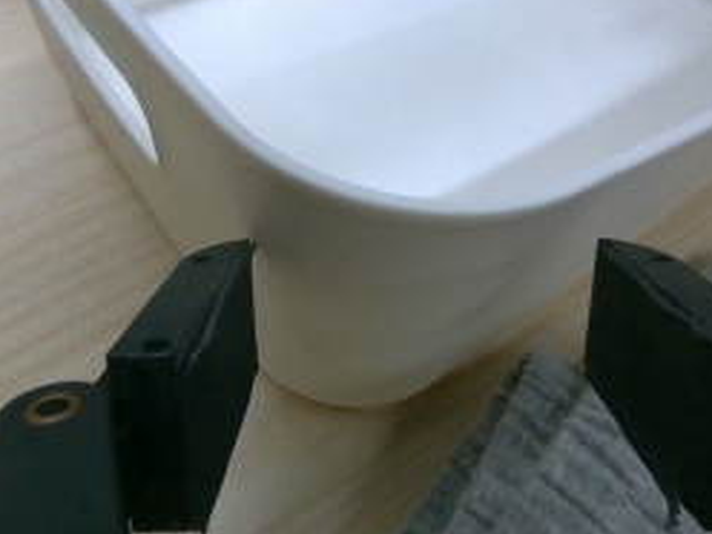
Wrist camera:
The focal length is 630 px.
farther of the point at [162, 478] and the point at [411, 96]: the point at [411, 96]
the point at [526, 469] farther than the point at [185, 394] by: 5.9 cm
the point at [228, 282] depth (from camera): 8.5 cm
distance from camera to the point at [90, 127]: 20.4 cm
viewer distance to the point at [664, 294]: 8.1 cm
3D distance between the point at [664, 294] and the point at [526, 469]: 6.0 cm
